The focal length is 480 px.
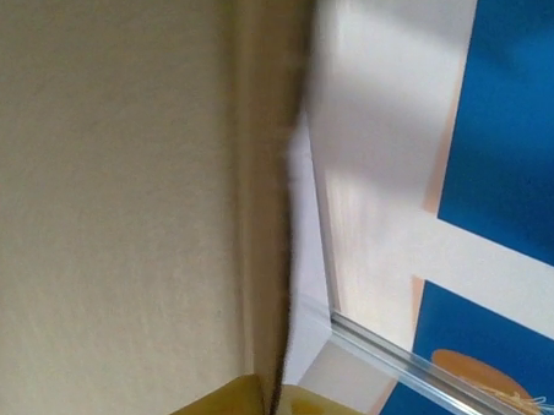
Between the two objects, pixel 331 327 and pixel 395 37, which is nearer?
pixel 395 37

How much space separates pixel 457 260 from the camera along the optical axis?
513mm

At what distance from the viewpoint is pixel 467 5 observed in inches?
12.06

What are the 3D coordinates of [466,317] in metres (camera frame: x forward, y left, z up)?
(0.590, -0.232, -0.135)

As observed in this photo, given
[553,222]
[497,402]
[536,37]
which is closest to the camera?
[536,37]

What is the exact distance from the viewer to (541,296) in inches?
18.69

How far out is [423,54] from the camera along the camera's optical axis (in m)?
0.351

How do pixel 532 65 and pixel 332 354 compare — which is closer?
pixel 532 65

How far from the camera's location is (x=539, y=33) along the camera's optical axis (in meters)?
0.293

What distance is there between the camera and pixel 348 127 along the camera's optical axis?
1.498 ft

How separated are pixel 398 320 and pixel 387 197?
0.285m

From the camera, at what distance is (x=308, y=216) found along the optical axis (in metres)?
0.557

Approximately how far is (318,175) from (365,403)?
0.434 meters

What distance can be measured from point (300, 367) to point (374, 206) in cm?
34.1

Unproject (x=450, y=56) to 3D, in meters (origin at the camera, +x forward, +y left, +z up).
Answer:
(0.340, -0.120, 0.104)

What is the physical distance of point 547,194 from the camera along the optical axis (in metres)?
0.377

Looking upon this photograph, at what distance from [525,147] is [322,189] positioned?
0.240 metres
